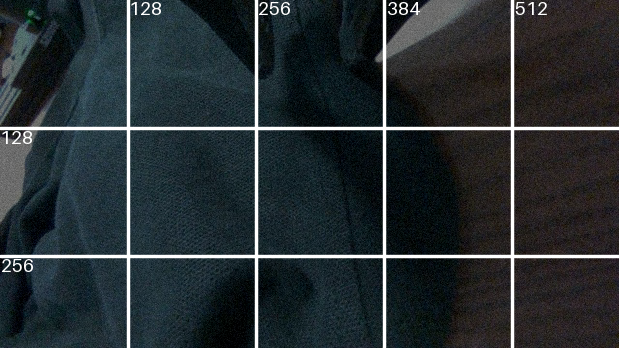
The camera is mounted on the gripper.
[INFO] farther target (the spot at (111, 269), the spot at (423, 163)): spot at (111, 269)
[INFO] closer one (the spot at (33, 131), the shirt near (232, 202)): shirt near (232, 202)
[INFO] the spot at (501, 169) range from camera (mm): 75
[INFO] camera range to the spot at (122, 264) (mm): 105
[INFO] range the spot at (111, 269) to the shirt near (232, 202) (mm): 53
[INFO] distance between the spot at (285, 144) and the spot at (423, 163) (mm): 39
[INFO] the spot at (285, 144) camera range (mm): 94
